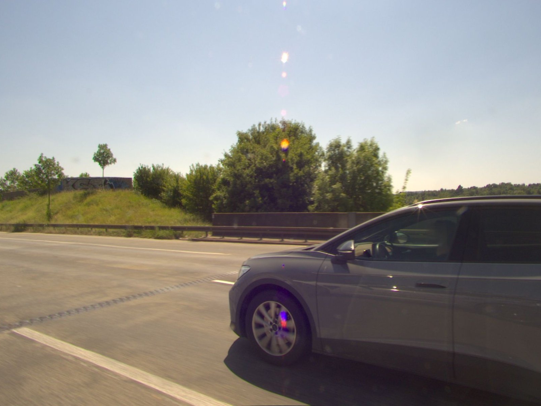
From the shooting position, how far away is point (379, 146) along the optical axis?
2085 cm

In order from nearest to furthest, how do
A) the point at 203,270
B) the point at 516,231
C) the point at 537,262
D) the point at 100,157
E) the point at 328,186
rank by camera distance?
the point at 537,262 → the point at 516,231 → the point at 203,270 → the point at 328,186 → the point at 100,157

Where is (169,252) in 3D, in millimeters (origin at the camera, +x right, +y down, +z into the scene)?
(-3823, 1835, 12764)

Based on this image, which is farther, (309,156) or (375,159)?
(309,156)

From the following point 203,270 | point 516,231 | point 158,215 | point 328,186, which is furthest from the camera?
point 158,215

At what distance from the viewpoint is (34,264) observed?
33.7 feet

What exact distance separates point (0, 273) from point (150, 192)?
37.0m

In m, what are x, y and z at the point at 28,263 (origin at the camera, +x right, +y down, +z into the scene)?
(-7.41, 1.78, 10.39)

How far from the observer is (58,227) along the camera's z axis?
29.0 metres

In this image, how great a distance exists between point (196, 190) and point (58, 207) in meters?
19.9

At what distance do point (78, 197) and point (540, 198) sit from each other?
1804 inches

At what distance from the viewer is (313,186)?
2034 cm

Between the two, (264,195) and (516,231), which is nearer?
(516,231)

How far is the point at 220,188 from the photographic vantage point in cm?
2503

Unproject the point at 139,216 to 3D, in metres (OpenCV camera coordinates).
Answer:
(-12.17, 1.16, 31.21)

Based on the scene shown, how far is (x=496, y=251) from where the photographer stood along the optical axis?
2594 millimetres

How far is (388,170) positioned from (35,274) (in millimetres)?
18713

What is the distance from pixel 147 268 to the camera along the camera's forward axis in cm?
907

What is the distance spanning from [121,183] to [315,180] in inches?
1418

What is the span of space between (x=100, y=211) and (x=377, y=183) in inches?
1088

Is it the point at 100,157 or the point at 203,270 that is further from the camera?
the point at 100,157

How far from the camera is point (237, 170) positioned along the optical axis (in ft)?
72.8

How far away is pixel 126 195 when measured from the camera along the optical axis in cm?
4040
